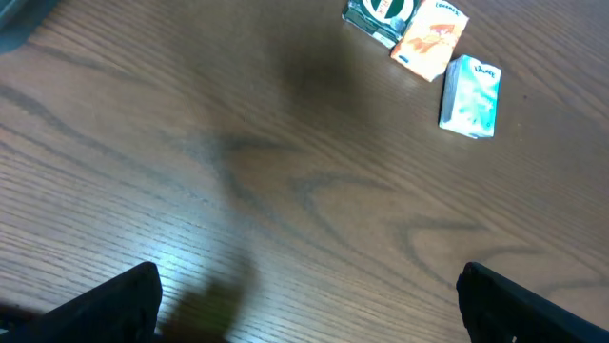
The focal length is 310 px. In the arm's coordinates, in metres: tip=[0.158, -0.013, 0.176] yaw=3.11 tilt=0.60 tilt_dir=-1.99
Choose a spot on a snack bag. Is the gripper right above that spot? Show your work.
Snack bag: at (423, 49)
Spot straight below the gripper: (253, 229)
Error right in the image ≈ 0.159 m
Error up in the image ≈ 0.173 m
Image right, in the arm's axes = (cos(yaw), sin(yaw)) = (cos(3.11), sin(3.11)) = (-1.000, 0.032)
Image up, in the arm's axes = (-sin(yaw), cos(yaw)) = (-0.032, -1.000)
Move = error right · image right + error up · image up = 0.159 · (-1.000, 0.032) + 0.173 · (-0.032, -1.000) = (-0.165, -0.168) m
Target = tip + move = (0.158, -0.013) + (-0.165, -0.168) = (-0.007, -0.181) m
Distance to move = √((-0.165)² + (-0.168)²) = 0.235 m
Lined up (within 0.02 m)? 0.235 ≥ 0.02, so no
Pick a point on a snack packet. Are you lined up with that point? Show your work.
Snack packet: at (468, 114)
Spot straight below the gripper: (253, 229)
Error right in the image ≈ 0.208 m
Error up in the image ≈ 0.112 m
Image right, in the arm's axes = (cos(yaw), sin(yaw)) = (cos(3.11), sin(3.11)) = (-1.000, 0.032)
Image up, in the arm's axes = (-sin(yaw), cos(yaw)) = (-0.032, -1.000)
Move = error right · image right + error up · image up = 0.208 · (-1.000, 0.032) + 0.112 · (-0.032, -1.000) = (-0.212, -0.105) m
Target = tip + move = (0.158, -0.013) + (-0.212, -0.105) = (-0.054, -0.118) m
Distance to move = √((-0.212)² + (-0.105)²) = 0.237 m
Lined up (within 0.02 m)? 0.237 ≥ 0.02, so no
